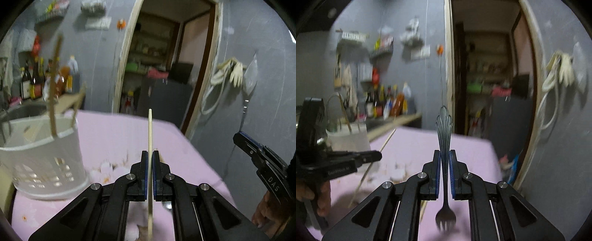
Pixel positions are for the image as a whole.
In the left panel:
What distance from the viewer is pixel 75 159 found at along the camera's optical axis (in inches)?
5.30

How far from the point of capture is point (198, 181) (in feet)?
0.768

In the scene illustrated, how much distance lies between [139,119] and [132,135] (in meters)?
0.117

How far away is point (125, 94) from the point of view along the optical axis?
188.8 cm

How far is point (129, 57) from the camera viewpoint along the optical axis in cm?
171.7

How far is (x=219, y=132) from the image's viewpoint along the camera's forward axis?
837mm

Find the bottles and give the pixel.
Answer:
(35,81)

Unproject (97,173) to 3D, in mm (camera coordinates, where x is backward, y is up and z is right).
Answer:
(-202, -100, -106)

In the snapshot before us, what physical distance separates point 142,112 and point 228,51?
125.5 centimetres

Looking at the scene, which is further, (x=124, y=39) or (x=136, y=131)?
(x=124, y=39)

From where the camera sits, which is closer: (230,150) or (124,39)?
(124,39)

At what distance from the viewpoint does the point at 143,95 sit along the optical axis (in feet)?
4.815

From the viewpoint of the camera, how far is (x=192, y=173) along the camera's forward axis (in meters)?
0.257

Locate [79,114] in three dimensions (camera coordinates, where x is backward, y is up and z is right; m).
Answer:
(-0.382, 0.040, -0.268)

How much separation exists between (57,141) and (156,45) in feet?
7.198

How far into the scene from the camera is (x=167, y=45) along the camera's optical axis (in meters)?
1.737

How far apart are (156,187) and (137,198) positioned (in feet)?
0.050

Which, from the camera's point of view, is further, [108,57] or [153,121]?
[108,57]
